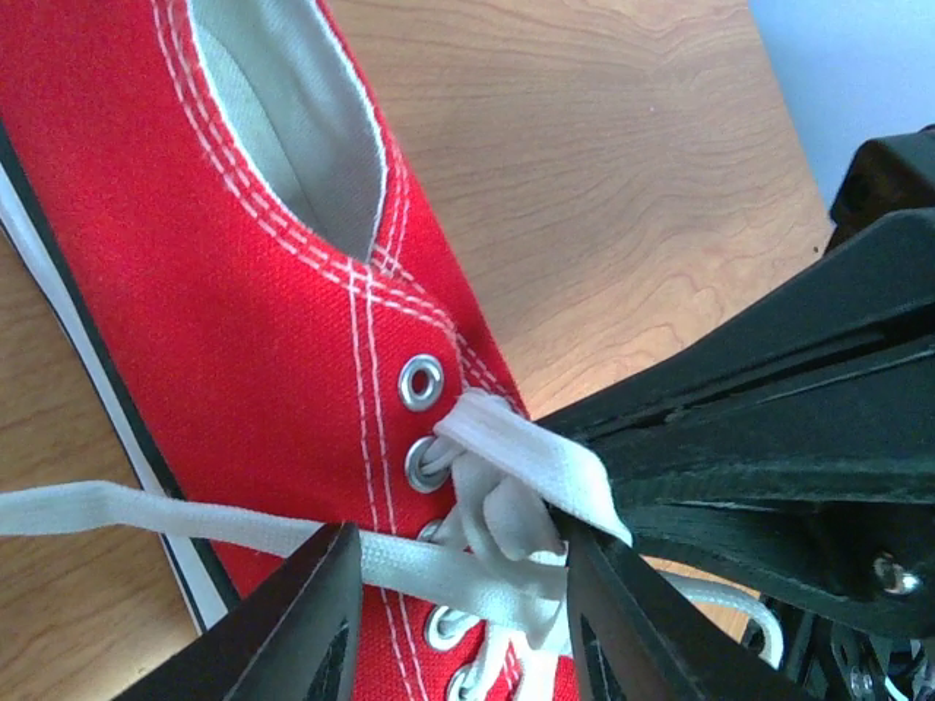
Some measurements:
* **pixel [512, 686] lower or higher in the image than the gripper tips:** Lower
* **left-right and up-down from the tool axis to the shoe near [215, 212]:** Left: 0.038 m, up: 0.055 m
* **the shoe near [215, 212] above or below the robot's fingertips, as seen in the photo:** Above
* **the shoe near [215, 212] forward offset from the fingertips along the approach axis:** 0.014 m
